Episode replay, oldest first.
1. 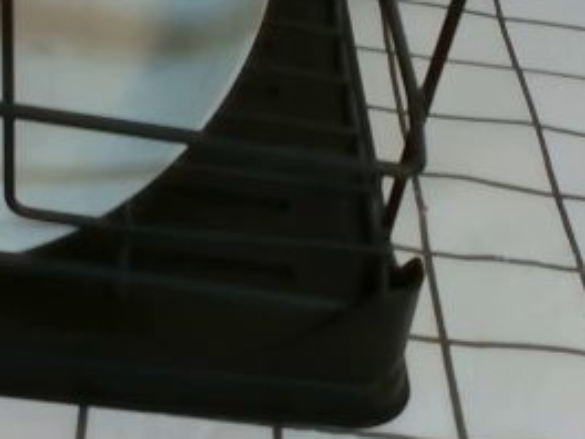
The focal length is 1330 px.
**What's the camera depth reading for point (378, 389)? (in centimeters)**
Approximately 35.5 cm.

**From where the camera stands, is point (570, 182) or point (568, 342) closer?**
Point (568, 342).

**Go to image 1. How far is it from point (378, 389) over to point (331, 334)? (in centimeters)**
Approximately 2.0 cm.

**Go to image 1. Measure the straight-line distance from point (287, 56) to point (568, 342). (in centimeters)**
Approximately 14.6 cm.

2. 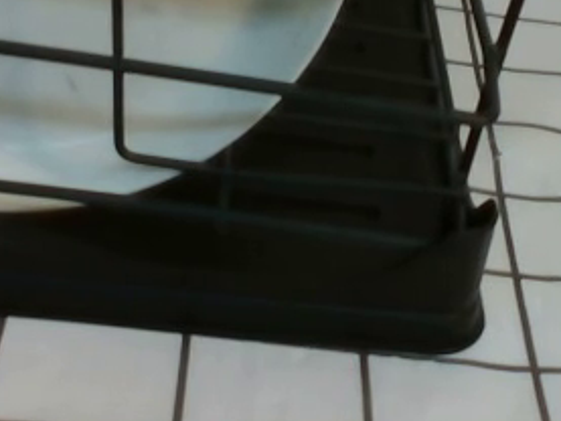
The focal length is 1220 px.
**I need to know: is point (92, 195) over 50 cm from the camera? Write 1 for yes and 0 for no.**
0

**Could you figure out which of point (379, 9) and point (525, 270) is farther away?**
Point (379, 9).

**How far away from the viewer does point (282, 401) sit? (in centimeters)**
Approximately 33.1 cm.

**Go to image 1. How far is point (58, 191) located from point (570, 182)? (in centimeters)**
Approximately 20.1 cm.

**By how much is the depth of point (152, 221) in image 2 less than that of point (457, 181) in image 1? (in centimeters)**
10.3 cm.

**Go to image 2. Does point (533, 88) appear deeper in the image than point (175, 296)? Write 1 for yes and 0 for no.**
1

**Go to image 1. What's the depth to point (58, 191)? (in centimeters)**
Approximately 35.5 cm.

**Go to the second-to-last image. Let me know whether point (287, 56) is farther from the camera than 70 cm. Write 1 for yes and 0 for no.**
0

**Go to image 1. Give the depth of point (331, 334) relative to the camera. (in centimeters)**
Approximately 35.1 cm.

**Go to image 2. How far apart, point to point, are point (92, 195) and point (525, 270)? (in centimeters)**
Approximately 14.2 cm.

